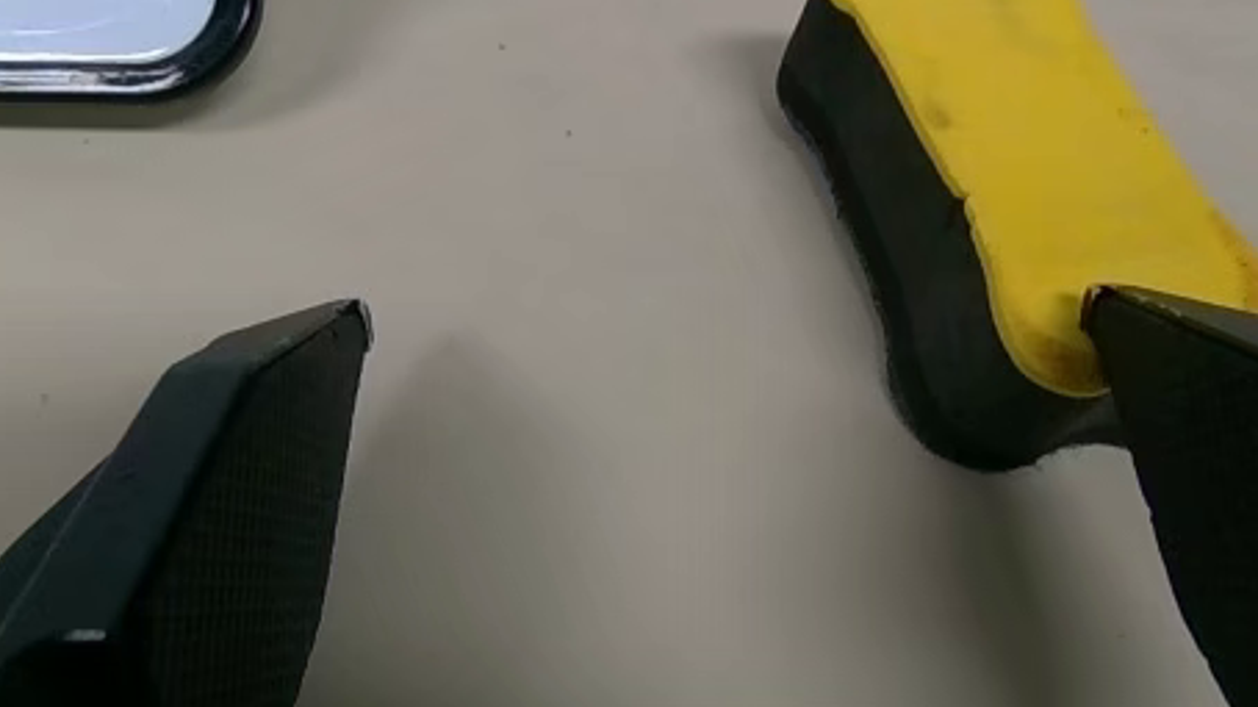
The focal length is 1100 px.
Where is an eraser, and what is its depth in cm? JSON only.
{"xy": [1001, 173], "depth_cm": 11.4}
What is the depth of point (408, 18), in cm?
15.0
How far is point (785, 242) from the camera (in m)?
0.135
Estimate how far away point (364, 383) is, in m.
0.114
